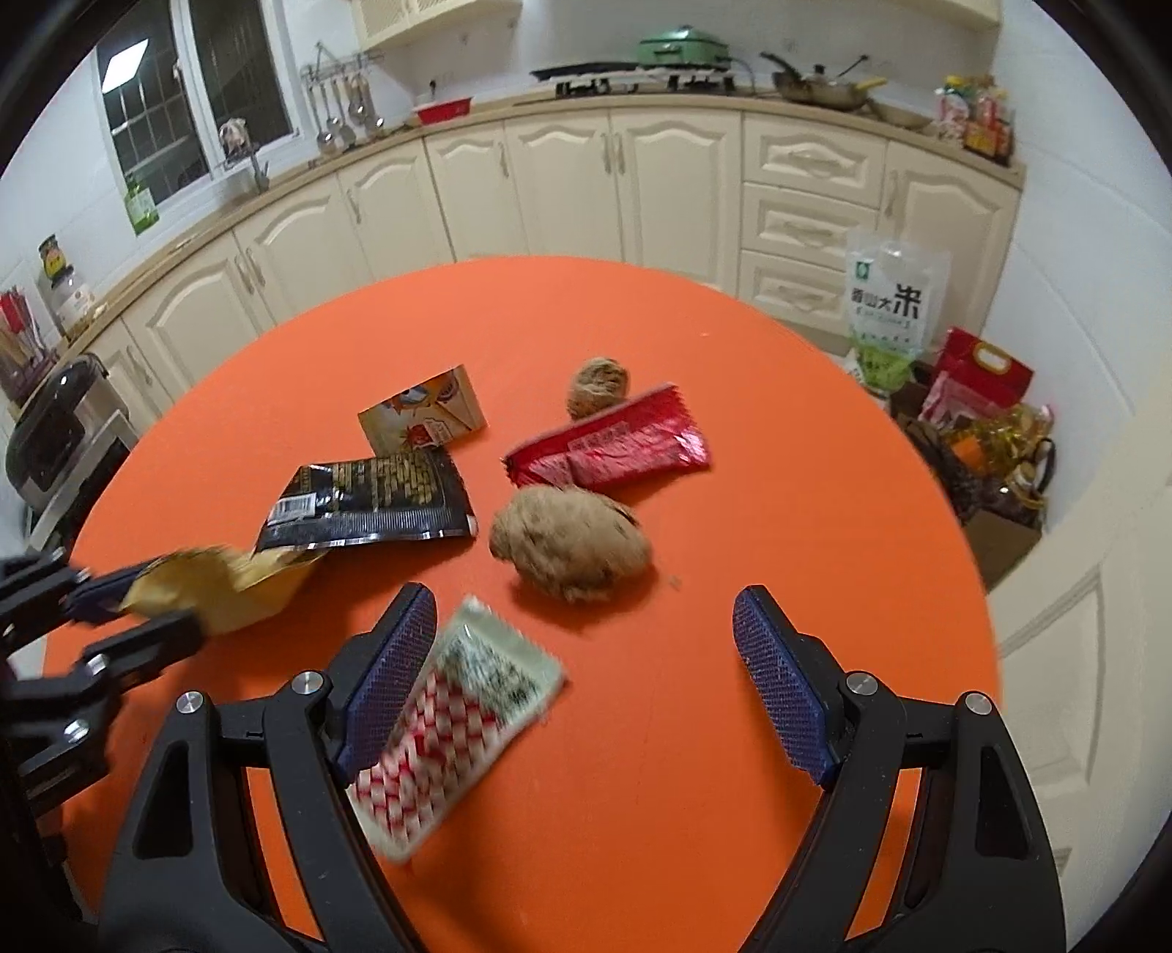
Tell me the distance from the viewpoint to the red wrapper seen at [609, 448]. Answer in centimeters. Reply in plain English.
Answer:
From where the picture was taken, the red wrapper seen at [609, 448] is about 16.3 cm away.
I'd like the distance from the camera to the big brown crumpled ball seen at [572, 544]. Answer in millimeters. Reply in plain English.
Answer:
The estimated depth of the big brown crumpled ball seen at [572, 544] from the camera is 127 mm.
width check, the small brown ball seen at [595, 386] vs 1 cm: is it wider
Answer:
yes
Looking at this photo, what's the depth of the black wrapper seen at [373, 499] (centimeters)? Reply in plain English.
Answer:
From the lens, the black wrapper seen at [373, 499] is about 15.3 cm away.
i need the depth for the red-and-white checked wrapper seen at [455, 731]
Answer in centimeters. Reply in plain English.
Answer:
The camera is separated from the red-and-white checked wrapper seen at [455, 731] by 10.7 cm.
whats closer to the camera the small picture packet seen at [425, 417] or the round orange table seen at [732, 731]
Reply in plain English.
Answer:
Checking the small picture packet seen at [425, 417] against the round orange table seen at [732, 731], the one with less depth is the round orange table.
